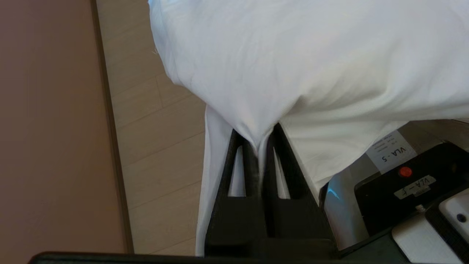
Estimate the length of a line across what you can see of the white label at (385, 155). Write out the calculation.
True size ≈ 10.9 cm
Edge pixels: (374, 164), (406, 141)
Size in pixels = √((406 - 374)² + (164 - 141)²) = 39 px
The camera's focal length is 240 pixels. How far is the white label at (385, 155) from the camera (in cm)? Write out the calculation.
Depth = focal length × true size / size in pixels = 240 × 10.9 / 39 = 67.1 cm
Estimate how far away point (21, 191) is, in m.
0.65
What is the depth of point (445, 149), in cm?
60.8
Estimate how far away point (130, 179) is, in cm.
106.9
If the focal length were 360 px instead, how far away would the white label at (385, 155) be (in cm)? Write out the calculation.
Depth = focal length × true size / size in pixels = 360 × 10.9 / 39 = 100.6 cm
